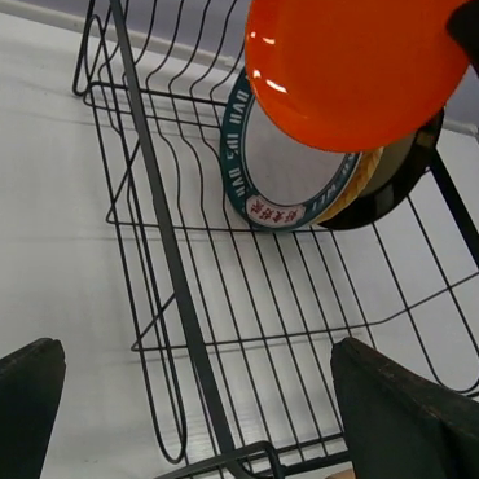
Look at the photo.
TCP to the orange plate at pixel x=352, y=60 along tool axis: 0.252 m.
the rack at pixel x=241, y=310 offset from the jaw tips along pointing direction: 0.210 m.
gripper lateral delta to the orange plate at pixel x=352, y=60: Right 0.098 m.
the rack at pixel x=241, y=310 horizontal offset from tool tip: Right 0.030 m.
